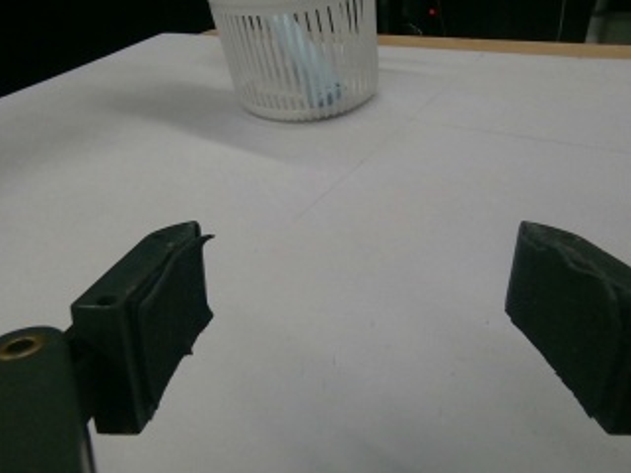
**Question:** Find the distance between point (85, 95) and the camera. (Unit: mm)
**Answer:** 480

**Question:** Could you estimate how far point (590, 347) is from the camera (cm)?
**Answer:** 7.4

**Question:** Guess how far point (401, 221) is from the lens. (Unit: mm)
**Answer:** 224

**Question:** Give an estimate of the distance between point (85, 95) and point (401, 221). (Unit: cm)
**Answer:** 42.3

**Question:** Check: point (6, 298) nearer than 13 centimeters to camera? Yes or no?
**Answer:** No

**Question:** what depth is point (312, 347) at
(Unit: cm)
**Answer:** 17.2

